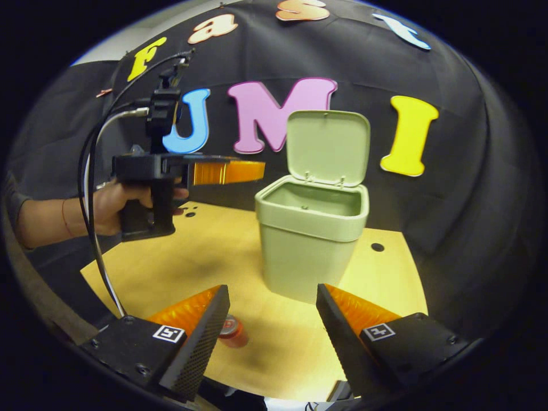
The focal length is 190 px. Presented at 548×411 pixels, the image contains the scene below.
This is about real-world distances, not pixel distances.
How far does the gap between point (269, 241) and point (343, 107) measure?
46.6 centimetres

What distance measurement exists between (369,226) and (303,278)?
1.506ft

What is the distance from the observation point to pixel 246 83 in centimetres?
47.0

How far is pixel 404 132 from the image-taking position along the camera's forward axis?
15.95 inches

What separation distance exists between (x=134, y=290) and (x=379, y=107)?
0.932 meters

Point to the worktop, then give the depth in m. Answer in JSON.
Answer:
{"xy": [180, 262], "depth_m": 0.503}

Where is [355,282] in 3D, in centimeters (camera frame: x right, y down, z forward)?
(22.6, 23.8, 42.9)

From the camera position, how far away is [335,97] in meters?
0.425

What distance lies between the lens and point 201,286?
0.420 metres

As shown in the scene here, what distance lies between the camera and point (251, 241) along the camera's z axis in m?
0.631

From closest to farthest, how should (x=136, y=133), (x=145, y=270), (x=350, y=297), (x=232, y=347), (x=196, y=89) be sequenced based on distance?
(x=350, y=297) < (x=232, y=347) < (x=145, y=270) < (x=196, y=89) < (x=136, y=133)

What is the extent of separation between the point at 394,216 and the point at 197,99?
0.902 m

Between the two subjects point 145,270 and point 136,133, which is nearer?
point 145,270

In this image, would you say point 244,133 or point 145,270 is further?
point 244,133

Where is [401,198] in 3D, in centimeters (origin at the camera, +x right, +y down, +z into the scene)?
(45.6, -3.3, 53.9)

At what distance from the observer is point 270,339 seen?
0.928 ft

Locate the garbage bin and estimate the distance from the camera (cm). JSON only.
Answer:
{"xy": [312, 245], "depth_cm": 29.5}

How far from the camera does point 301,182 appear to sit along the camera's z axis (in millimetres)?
462

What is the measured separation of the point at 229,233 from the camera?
675mm
